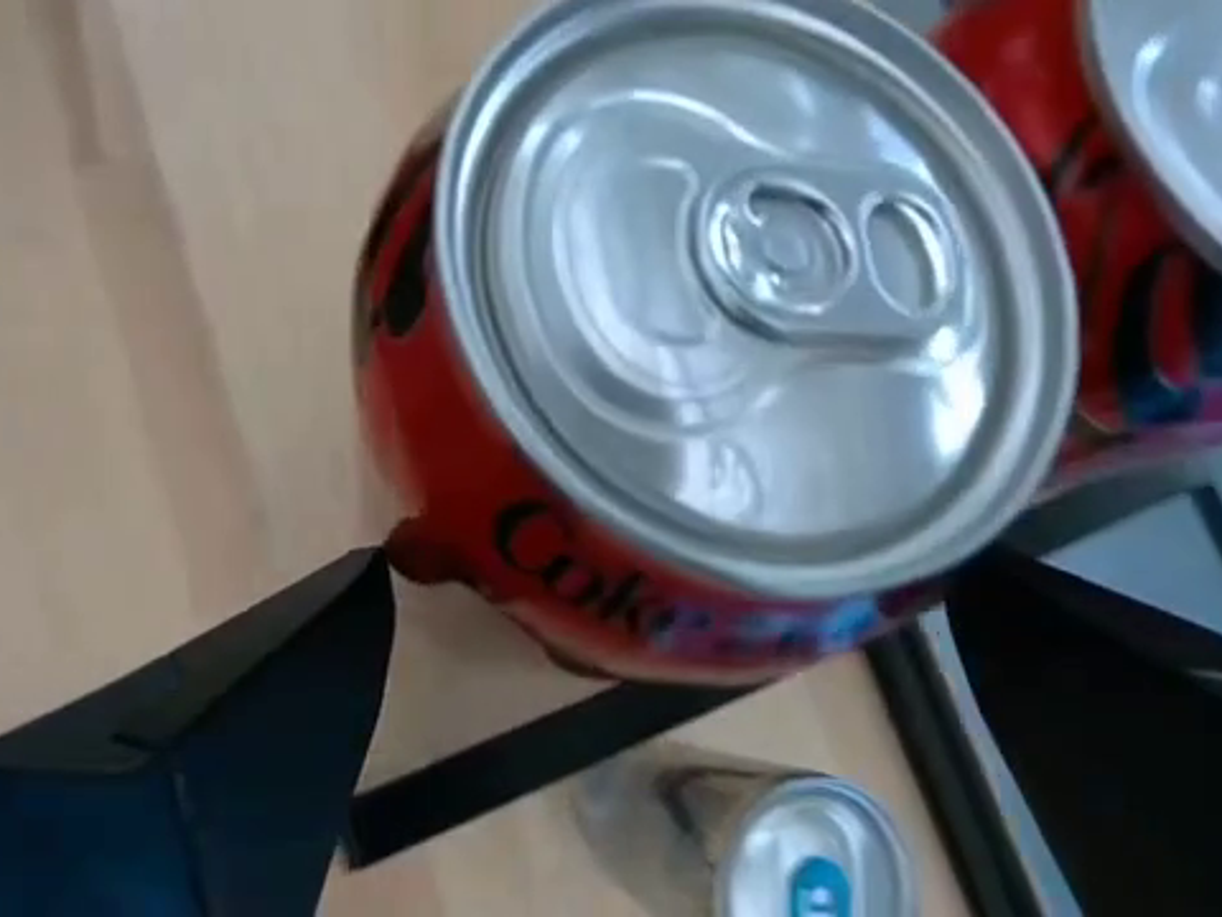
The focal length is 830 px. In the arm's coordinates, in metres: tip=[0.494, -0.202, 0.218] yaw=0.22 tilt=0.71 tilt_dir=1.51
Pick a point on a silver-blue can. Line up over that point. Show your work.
Silver-blue can: pixel (785, 854)
Where the gripper would land: (670, 595)
Offset right in the picture ~ 0.057 m
Offset up in the picture ~ -0.044 m
Picture right, in the arm's axes = (cos(yaw), sin(yaw)) = (cos(0.22), sin(0.22)) = (0.976, 0.218)
Picture up, in the arm's axes = (-sin(yaw), cos(yaw)) = (-0.218, 0.976)
Move = offset right * picture right + offset up * picture up = 0.057 * (0.976, 0.218) + (-0.044) * (-0.218, 0.976) = (0.065, -0.031) m
New position = tip + move = (0.494, -0.202) + (0.065, -0.031) = (0.559, -0.233) m
Length of the move = sqrt(0.065**2 + (-0.031)**2) = 0.072 m
Lined up already (within 0.02 m)? 0.072 >= 0.02, so no
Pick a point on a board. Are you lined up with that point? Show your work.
Board: pixel (62, 306)
Where the gripper would land: (670, 595)
Offset right in the picture ~ -0.166 m
Offset up in the picture ~ 0.133 m
Picture right, in the arm's axes = (cos(yaw), sin(yaw)) = (cos(0.22), sin(0.22)) = (0.976, 0.218)
Picture up, in the arm's axes = (-sin(yaw), cos(yaw)) = (-0.218, 0.976)
Move = offset right * picture right + offset up * picture up = -0.166 * (0.976, 0.218) + 0.133 * (-0.218, 0.976) = (-0.191, 0.094) m
New position = tip + move = (0.494, -0.202) + (-0.191, 0.094) = (0.303, -0.108) m
Length of the move = sqrt((-0.191)**2 + 0.094**2) = 0.213 m
Lined up (within 0.02 m)? 0.213 >= 0.02, so no
